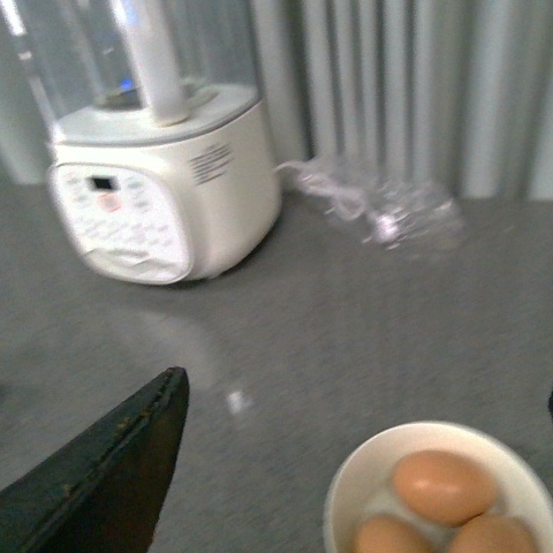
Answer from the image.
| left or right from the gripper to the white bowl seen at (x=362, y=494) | right |
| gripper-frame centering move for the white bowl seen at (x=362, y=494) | right by 1 cm, down by 18 cm |
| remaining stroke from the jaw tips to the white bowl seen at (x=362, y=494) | 10 cm |
